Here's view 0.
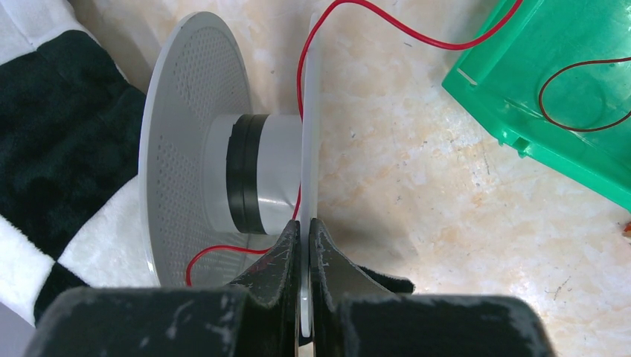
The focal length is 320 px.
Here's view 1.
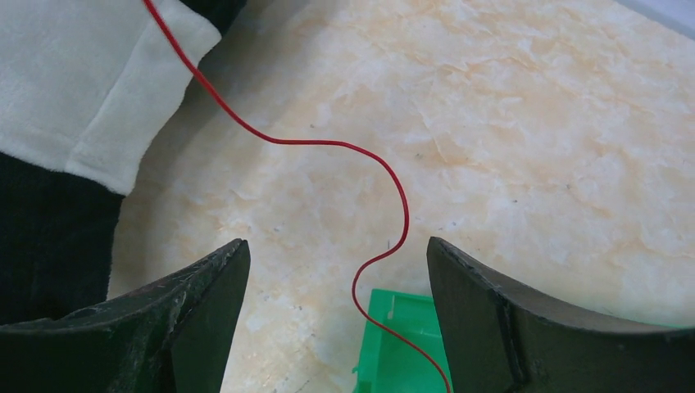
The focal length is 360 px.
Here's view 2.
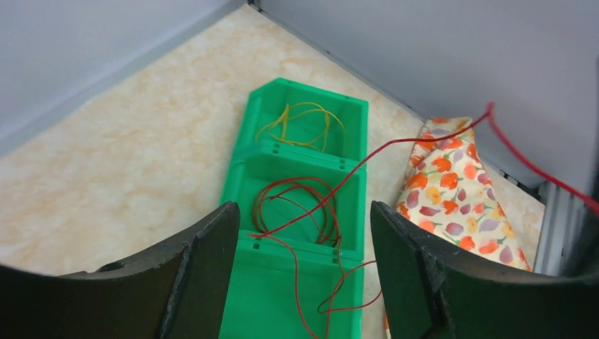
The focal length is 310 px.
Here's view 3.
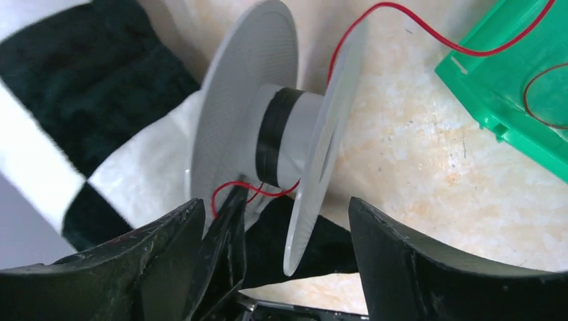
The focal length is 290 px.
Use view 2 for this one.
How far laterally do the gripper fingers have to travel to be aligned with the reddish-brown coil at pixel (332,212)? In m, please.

right: 0.038

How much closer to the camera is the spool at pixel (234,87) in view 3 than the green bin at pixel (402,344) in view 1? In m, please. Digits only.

0.077

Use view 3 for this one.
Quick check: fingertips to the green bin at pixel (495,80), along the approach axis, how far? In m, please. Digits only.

0.127

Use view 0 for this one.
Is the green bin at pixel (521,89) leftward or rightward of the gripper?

right

